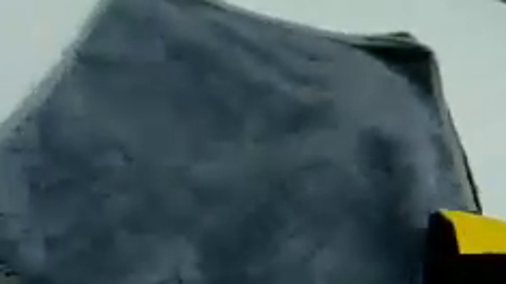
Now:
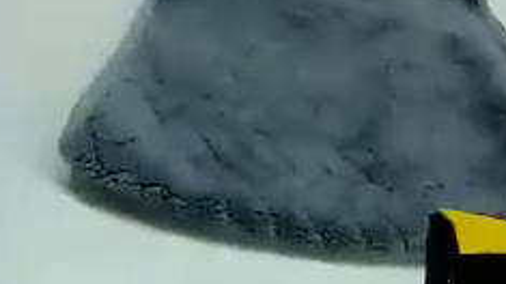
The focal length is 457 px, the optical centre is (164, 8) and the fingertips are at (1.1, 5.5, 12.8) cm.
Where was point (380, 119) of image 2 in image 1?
[261, 225]
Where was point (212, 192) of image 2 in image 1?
[52, 278]
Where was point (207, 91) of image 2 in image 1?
[92, 170]
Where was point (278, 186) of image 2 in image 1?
[124, 283]
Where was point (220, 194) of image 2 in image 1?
[59, 281]
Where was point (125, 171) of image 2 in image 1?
out of view
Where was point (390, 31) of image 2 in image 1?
[315, 120]
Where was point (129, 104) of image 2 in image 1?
[4, 176]
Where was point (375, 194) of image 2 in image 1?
out of view
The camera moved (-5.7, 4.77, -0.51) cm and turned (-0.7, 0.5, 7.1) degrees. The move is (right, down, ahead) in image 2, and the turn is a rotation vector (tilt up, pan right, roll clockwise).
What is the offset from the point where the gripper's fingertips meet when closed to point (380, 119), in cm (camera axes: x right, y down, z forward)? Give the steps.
Match in image 1: (261, 225)
Lens distortion: too large to triangulate
Depth ≈ 23.4 cm
Right of the camera ≈ 12.2 cm
Down from the camera ≈ 6.3 cm
Offset = (right, down, depth) - fingertips = (12.2, 6.3, 23.4) - (1.1, 5.5, 12.8) = (11.1, 0.8, 10.6) cm
If I closed now, would that point be between the fingertips? no
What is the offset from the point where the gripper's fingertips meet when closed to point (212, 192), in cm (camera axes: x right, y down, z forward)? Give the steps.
Match in image 1: (52, 278)
Lens distortion: too large to triangulate
Depth ≈ 18.5 cm
Right of the camera ≈ 2.0 cm
Down from the camera ≈ 7.9 cm
Offset = (right, down, depth) - fingertips = (2.0, 7.9, 18.5) - (1.1, 5.5, 12.8) = (0.9, 2.4, 5.7) cm
If I closed now, would that point be between the fingertips? no
